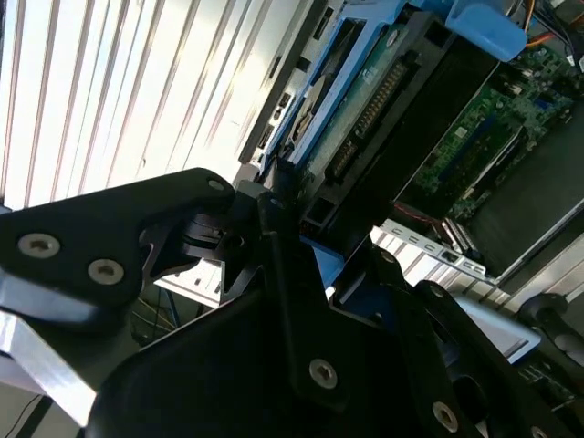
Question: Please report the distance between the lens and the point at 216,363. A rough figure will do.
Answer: 3 in

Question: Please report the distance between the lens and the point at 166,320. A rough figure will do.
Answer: 73 in

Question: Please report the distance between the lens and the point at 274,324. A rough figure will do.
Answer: 3 in

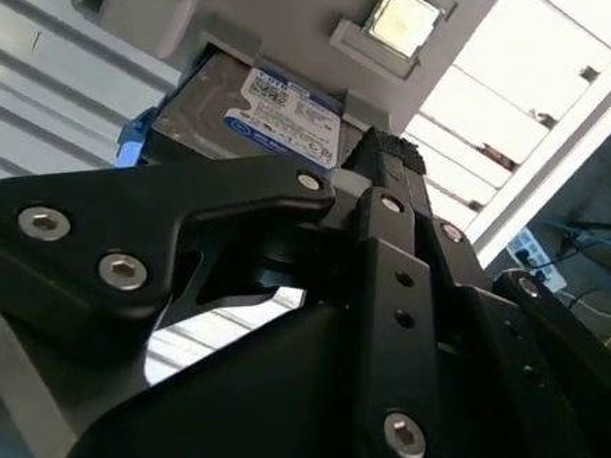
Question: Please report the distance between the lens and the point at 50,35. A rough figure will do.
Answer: 14 in

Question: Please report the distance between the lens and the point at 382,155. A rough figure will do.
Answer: 6 in

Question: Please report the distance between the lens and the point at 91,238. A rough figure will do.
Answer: 3 in

